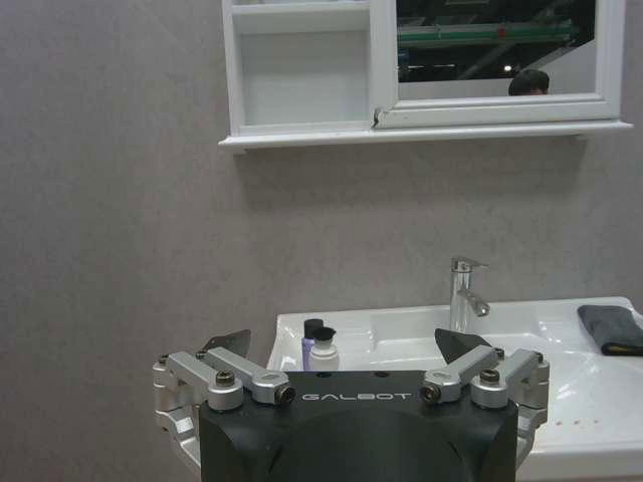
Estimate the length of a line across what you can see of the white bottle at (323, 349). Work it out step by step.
Actual size ≈ 3.6 cm
Edge pixels: (311, 349), (337, 349)
Size in pixels = 337 − 311 = 26 px
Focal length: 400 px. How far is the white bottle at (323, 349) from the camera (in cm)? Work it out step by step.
Distance = focal length × actual size / size in pixels = 400 × 3.6 / 26 = 55.4 cm
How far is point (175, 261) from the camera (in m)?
0.886
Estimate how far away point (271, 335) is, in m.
0.917
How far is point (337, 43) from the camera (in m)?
0.836
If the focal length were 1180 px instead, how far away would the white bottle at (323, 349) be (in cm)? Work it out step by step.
Distance = focal length × actual size / size in pixels = 1180 × 3.6 / 26 = 163.4 cm
